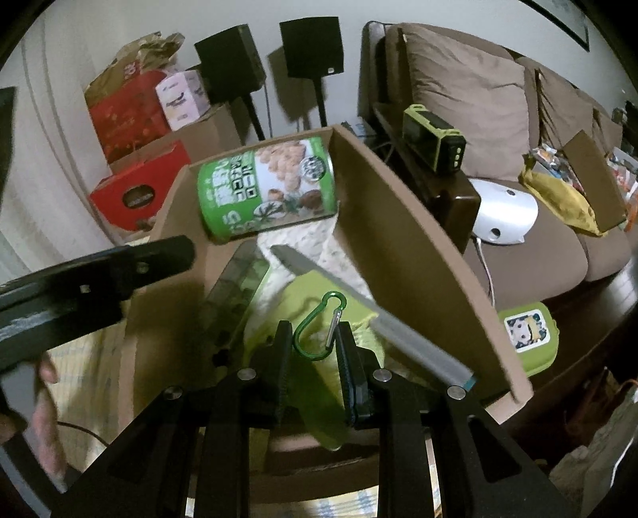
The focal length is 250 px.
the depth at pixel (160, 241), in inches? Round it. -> 4 in
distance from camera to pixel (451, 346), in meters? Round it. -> 0.14 m
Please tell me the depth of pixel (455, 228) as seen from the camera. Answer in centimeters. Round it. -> 37 cm
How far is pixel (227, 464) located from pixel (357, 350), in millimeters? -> 70 mm
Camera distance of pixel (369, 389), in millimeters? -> 76 mm
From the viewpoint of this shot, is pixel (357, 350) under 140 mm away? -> Yes
